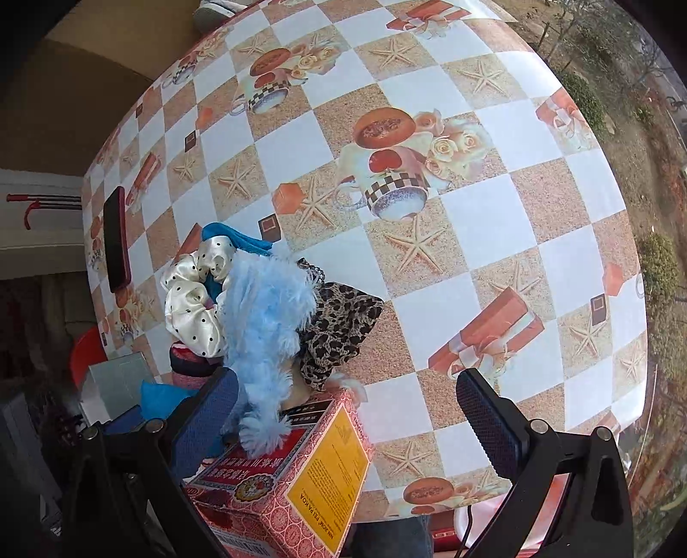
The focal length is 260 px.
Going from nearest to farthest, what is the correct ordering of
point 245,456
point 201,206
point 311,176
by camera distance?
point 245,456
point 311,176
point 201,206

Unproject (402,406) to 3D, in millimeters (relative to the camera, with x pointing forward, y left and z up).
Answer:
(214, -50, -99)

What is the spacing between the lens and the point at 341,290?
18.7 cm

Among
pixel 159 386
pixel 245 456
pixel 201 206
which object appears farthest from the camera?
pixel 201 206

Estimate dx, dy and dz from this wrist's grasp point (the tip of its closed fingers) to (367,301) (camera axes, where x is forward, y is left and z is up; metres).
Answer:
(0.047, -0.013, 0.031)

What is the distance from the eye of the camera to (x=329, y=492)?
0.13 meters

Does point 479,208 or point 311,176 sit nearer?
point 479,208

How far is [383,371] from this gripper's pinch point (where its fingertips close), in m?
0.10

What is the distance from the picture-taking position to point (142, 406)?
155 millimetres

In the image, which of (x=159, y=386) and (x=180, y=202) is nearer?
(x=159, y=386)

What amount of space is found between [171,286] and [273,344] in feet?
0.33

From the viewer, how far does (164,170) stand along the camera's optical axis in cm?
25.8

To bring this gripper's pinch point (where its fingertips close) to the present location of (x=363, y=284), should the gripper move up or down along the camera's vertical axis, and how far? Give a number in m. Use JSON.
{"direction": "up", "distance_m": 0.043}

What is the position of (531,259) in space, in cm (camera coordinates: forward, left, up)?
(17.5, -14.9, 2.7)

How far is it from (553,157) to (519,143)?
3.5 centimetres

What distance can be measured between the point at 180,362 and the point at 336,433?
16.0 cm

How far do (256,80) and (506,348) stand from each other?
373mm

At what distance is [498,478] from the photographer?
0.19m

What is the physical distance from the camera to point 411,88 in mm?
180

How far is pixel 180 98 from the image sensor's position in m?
0.24

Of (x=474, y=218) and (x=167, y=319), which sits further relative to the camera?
(x=474, y=218)

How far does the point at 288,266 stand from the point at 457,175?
0.15m

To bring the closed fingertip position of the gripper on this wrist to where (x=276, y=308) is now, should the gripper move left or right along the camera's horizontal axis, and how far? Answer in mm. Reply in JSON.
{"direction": "left", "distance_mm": 40}

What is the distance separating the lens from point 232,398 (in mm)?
100

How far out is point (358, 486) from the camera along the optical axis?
0.17 m

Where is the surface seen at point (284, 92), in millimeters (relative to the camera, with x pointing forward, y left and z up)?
(209, 64, 207)

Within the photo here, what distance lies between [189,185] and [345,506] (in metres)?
0.34
